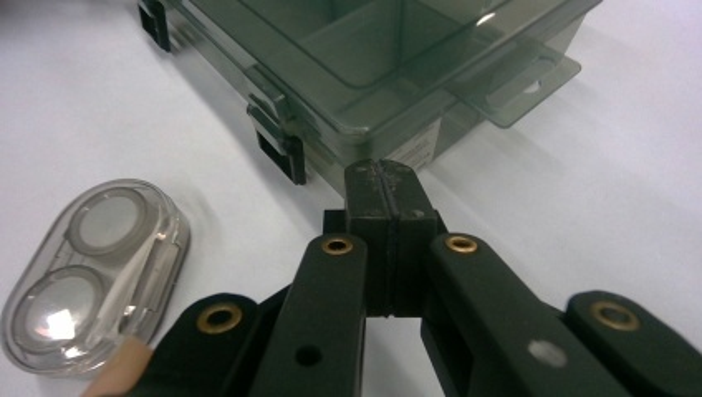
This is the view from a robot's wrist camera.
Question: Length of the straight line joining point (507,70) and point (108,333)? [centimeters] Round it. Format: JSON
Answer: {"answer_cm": 15}

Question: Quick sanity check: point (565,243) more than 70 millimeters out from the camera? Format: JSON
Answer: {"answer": true}

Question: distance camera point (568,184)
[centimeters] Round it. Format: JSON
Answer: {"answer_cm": 14}

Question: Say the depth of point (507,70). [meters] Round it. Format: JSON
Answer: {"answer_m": 0.12}

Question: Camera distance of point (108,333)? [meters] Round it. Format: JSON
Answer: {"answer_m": 0.10}

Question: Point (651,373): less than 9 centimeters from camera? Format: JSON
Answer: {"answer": true}

